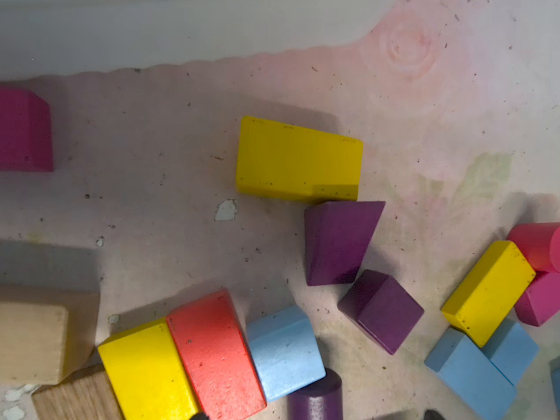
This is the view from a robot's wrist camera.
Operator: How far away does the blue brick at 457,360 sit from the point where this was shot in cm? No need to be exact. Number only.
Robot: 18
Operator: Where is the blue brick at 457,360 left-right relative to the gripper fingers, and how far in cm? No need to be exact. Number only. Positive means left.
Robot: -9
Operator: Give the distance from the end effector fingertips to the cube at 378,305. (Unit: cm) No need to be exact. Number only.
Robot: 6
